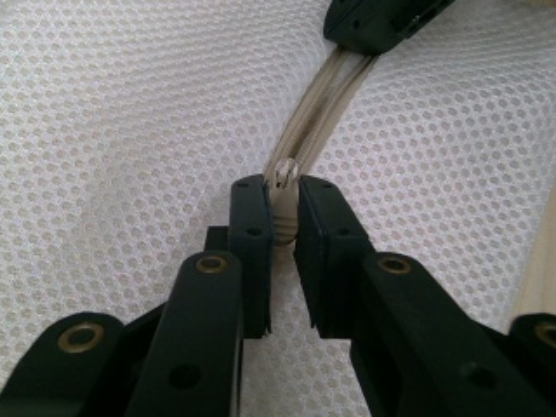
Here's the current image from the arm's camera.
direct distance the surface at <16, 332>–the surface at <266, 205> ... 3.1 in
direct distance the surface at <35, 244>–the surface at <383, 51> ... 5.2 in
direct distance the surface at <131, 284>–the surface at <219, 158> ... 1.8 in
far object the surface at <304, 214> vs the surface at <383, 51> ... The surface at <383, 51>
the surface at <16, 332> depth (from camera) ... 3.9 in
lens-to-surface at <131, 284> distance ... 4.2 in
